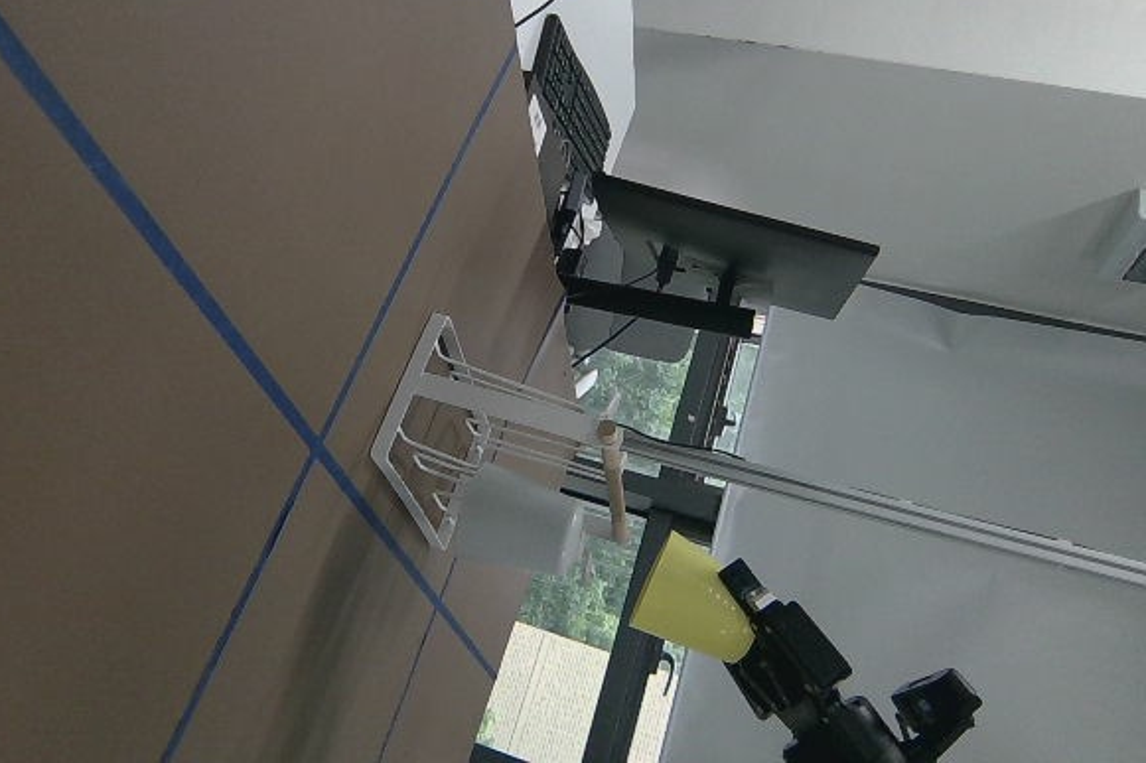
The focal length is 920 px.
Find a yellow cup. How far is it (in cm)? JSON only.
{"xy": [687, 606], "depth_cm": 69.7}
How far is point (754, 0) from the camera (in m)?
2.358
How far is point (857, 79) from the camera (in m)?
2.293
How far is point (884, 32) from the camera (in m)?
2.253
